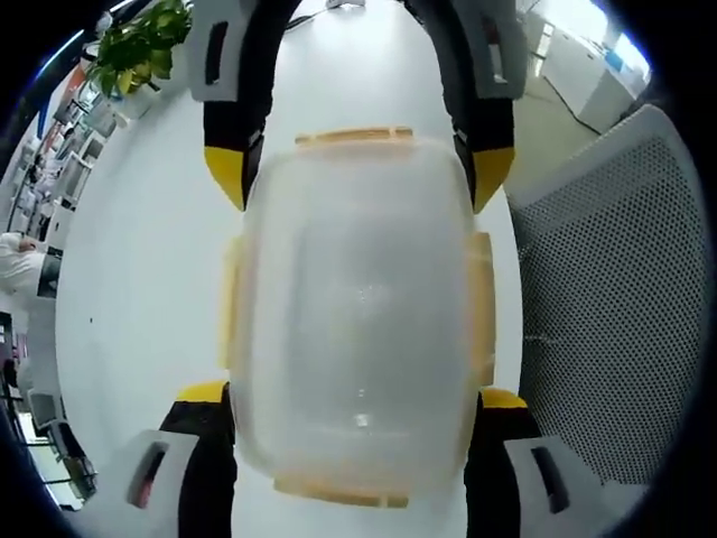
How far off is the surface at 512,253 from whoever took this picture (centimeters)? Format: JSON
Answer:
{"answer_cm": 15.4}
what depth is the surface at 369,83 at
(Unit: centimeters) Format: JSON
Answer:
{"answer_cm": 20.9}
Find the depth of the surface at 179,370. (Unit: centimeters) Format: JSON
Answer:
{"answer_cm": 17.0}
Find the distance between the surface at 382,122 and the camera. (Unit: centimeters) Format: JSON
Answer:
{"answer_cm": 19.2}
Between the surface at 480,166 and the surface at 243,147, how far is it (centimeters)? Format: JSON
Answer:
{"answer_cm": 9.9}
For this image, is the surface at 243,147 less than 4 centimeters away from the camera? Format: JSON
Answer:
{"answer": false}
